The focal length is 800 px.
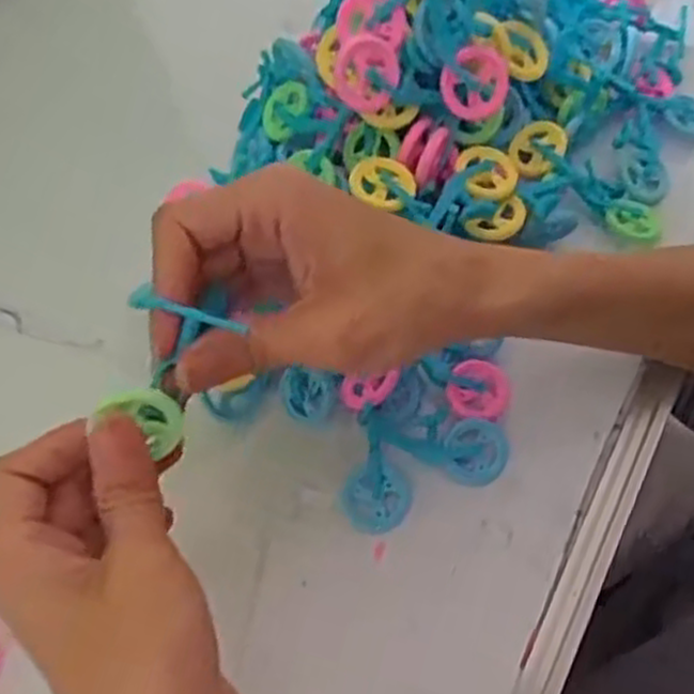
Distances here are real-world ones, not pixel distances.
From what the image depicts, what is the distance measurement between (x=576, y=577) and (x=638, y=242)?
0.177 m

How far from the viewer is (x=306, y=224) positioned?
274mm

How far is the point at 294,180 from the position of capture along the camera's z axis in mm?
281

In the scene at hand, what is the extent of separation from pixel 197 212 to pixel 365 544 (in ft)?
0.521

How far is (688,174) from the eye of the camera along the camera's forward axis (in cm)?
42.8

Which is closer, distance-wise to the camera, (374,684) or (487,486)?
(374,684)

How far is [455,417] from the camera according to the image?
36.0 cm

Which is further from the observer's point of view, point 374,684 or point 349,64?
point 349,64

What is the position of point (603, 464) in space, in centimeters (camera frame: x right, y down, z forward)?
(12.0, 5.6, 35.5)

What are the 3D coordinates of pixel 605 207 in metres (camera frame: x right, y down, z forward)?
(0.135, -0.068, 0.413)

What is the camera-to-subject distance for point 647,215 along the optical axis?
16.30 inches

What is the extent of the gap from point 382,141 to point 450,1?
0.214 feet

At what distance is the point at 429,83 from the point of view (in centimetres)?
38.1

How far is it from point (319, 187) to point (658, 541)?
237mm

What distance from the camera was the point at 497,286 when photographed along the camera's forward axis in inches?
11.27

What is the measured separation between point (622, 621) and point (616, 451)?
0.084m

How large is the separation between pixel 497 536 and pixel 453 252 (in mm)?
131

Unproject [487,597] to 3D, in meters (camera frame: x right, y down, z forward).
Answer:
(0.063, 0.111, 0.333)

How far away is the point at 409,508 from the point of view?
34.9cm

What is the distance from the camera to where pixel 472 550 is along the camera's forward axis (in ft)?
1.120

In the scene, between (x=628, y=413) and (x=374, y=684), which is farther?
(x=628, y=413)
